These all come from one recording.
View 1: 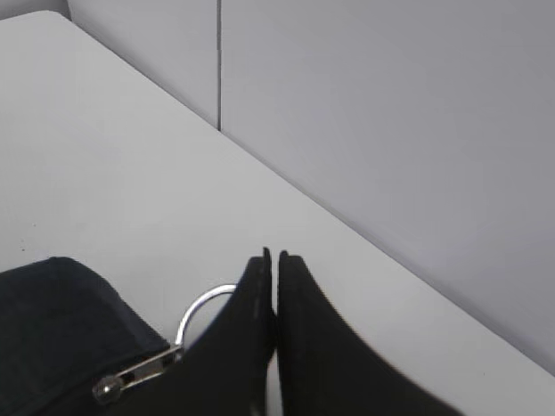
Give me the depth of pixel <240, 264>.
around 15in
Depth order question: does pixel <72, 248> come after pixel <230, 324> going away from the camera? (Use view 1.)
yes
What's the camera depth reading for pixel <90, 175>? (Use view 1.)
around 17in
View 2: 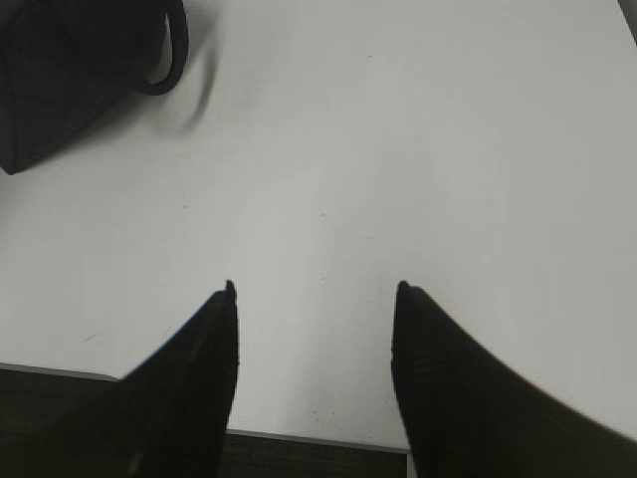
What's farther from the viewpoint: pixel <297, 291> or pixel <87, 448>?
pixel <297, 291>
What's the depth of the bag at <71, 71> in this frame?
around 14in
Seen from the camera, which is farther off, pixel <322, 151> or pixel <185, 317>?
pixel <322, 151>
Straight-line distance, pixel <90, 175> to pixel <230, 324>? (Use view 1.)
around 15in
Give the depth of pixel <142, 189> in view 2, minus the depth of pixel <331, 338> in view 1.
13in
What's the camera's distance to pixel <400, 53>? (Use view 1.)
around 11in
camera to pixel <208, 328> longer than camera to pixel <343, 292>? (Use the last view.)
no
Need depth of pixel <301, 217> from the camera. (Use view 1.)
around 16in
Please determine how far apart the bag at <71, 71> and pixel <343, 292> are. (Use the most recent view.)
around 10in
